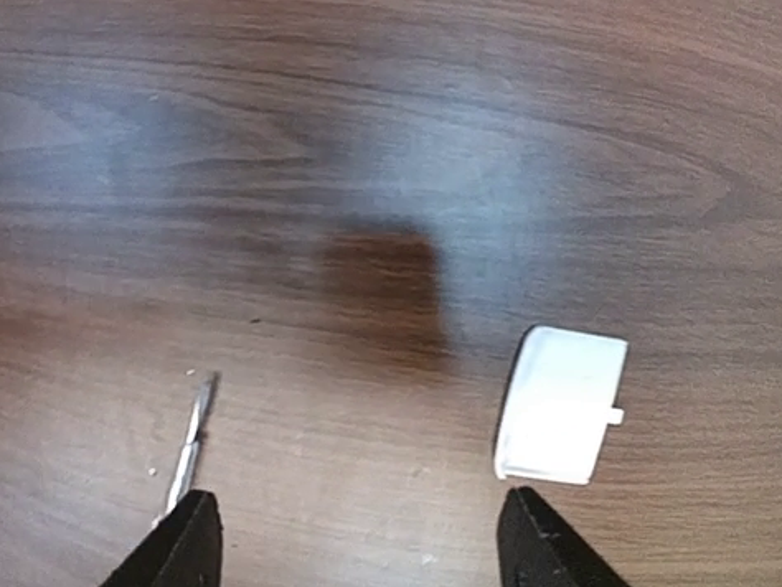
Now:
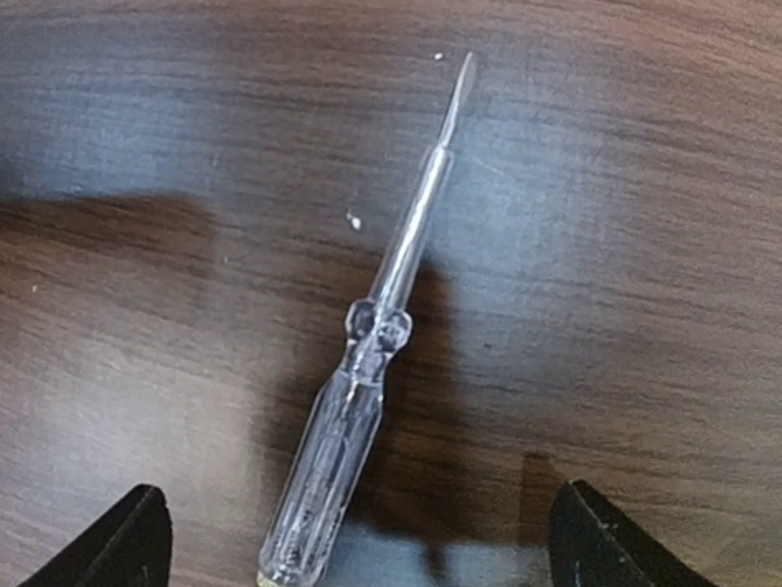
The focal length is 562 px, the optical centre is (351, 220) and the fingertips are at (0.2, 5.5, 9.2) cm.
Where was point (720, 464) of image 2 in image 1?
out of view
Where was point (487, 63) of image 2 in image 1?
[221, 379]
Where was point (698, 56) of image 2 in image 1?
[387, 369]
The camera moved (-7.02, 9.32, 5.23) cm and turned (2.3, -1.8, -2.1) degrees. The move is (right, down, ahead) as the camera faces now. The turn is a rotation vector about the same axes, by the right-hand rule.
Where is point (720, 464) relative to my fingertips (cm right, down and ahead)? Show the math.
Match in image 1: out of view, so can't triangulate
Depth by eye ≈ 10.6 cm
Right of the camera ≈ 8.9 cm
Down from the camera ≈ 5.9 cm
Offset = (right, down, depth) - fingertips = (8.9, 5.9, 10.6) - (0.2, 5.5, 9.2) = (8.7, 0.4, 1.4) cm
If I closed now, would that point be between the fingertips? no
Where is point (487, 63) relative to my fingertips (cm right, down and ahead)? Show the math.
Match in image 1: (221, 379)
Lens distortion: small
With the camera's turn undone = (221, 379) rotated by (-2.3, 1.8, 2.1) degrees = (232, 398)
Disparity in y = 398 - 63 = 335 px
Pixels from centre = 398 - 220 = 178 px
Depth = (focal length · move down - pixels from centre · move ahead) / disparity = (562 · 9.32 - 178 · 5.23) / 335 = (5237.84 - 930.94) / 335 = 4306.9 / 335 = 12.9 cm
Right of the camera ≈ 3.3 cm
Down from the camera ≈ -3.8 cm
Offset = (right, down, depth) - fingertips = (3.3, -3.8, 12.9) - (0.2, 5.5, 9.2) = (3.1, -9.3, 3.7) cm
If I closed now, would that point be between the fingertips? no
